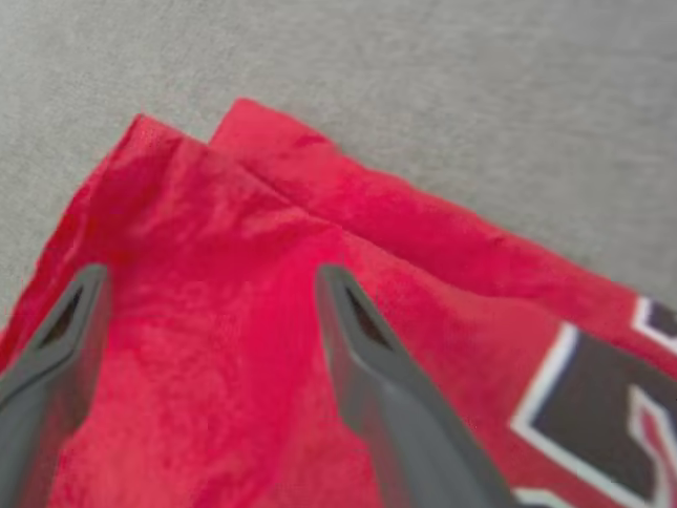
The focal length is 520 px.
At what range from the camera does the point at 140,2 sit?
0.908 ft

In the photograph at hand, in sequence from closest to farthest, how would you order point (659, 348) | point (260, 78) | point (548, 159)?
1. point (659, 348)
2. point (548, 159)
3. point (260, 78)

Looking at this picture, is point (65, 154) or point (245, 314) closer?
point (245, 314)

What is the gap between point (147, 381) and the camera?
0.561ft

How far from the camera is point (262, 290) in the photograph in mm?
173

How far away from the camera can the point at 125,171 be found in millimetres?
172

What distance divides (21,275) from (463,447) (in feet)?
0.774

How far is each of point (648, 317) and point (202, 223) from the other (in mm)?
129

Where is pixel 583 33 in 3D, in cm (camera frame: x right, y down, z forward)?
(7.6, -7.1, 18.5)

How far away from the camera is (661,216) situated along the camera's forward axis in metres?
0.157

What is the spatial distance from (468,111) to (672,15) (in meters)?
0.062

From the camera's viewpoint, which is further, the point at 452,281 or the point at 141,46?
the point at 141,46

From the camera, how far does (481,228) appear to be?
16.1 centimetres

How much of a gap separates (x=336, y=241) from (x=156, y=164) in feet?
0.228

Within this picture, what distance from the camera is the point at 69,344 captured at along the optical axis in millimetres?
79

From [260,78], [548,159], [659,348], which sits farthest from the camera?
[260,78]

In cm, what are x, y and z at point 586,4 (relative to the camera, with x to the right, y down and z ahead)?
(7.9, -8.2, 18.9)

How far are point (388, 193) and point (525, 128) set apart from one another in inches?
1.83

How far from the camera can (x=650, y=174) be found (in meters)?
0.162

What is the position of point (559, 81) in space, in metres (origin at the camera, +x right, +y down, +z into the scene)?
(0.067, -0.054, 0.181)

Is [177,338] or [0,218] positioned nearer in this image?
[177,338]

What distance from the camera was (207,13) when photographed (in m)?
0.251
